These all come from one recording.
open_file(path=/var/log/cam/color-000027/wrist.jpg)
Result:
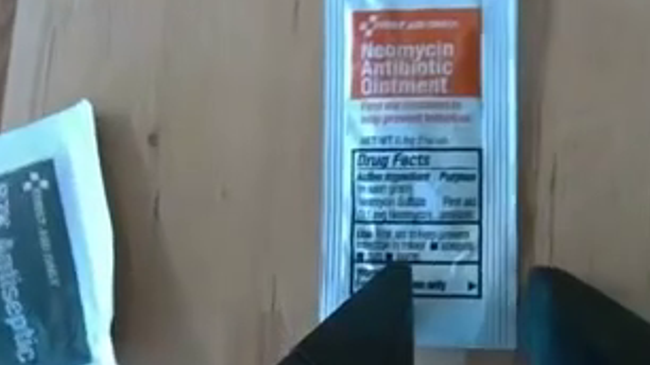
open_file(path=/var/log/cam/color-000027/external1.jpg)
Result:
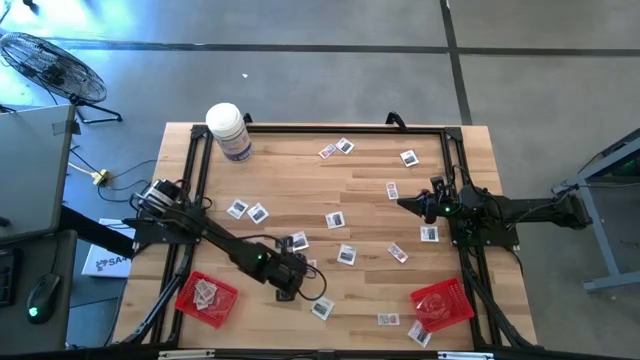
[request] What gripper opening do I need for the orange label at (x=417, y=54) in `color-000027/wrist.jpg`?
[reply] 1.4 cm.
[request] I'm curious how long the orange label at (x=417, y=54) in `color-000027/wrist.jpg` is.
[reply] 2.1 cm.
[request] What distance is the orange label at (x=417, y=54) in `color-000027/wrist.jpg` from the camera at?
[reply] 11.2 cm.
